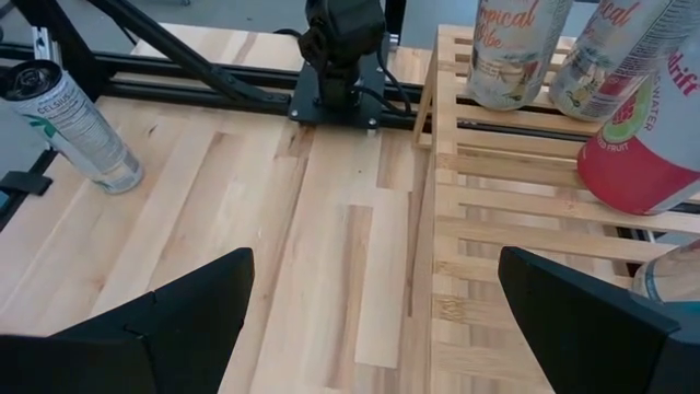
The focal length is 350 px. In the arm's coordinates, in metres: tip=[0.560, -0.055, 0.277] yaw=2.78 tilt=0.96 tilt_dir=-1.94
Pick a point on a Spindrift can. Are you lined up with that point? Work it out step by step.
Spindrift can: at (638, 29)
Going straight down, the gripper lands at: (354, 382)
Gap right in the image ≈ 0.172 m
Gap up in the image ≈ 0.165 m
Image right, in the arm's axes = (cos(yaw), sin(yaw)) = (cos(2.78), sin(2.78)) = (-0.935, 0.354)
Image up, in the arm's axes = (-sin(yaw), cos(yaw)) = (-0.354, -0.935)
Move = gap right * image right + gap up * image up = 0.172 * (-0.935, 0.354) + 0.165 * (-0.354, -0.935) = (-0.219, -0.093) m
Goal = tip + move = (0.560, -0.055) + (-0.219, -0.093) = (0.341, -0.148) m
Distance to move = sqrt((-0.219)^2 + (-0.093)^2) = 0.238 m
Lined up (within 0.02 m)? 0.238 >= 0.02, so no
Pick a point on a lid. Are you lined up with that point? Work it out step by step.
Lid: at (33, 77)
Going straight down, the gripper lands at: (354, 382)
Gap right in the image ≈ -0.300 m
Gap up in the image ≈ 0.229 m
Image right, in the arm's axes = (cos(yaw), sin(yaw)) = (cos(2.78), sin(2.78)) = (-0.935, 0.354)
Image up, in the arm's axes = (-sin(yaw), cos(yaw)) = (-0.354, -0.935)
Move = gap right * image right + gap up * image up = -0.300 * (-0.935, 0.354) + 0.229 * (-0.354, -0.935) = (0.199, -0.320) m
Goal = tip + move = (0.560, -0.055) + (0.199, -0.320) = (0.759, -0.375) m
Distance to move = sqrt(0.199^2 + (-0.320)^2) = 0.377 m
Lined up (within 0.02 m)? 0.377 >= 0.02, so no
